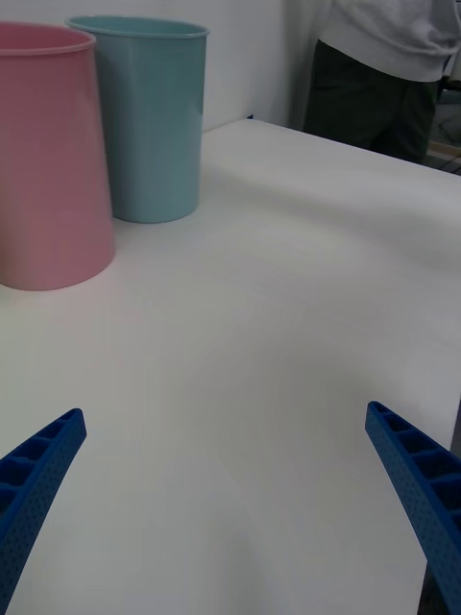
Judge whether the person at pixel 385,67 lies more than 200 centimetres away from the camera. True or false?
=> False
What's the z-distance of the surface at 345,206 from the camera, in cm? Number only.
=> 62.3
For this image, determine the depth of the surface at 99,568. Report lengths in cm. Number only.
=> 22.3
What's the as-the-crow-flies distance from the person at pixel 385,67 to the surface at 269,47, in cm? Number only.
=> 29.6
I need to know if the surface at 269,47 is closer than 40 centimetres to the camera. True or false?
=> False
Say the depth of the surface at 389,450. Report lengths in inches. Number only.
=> 5.3
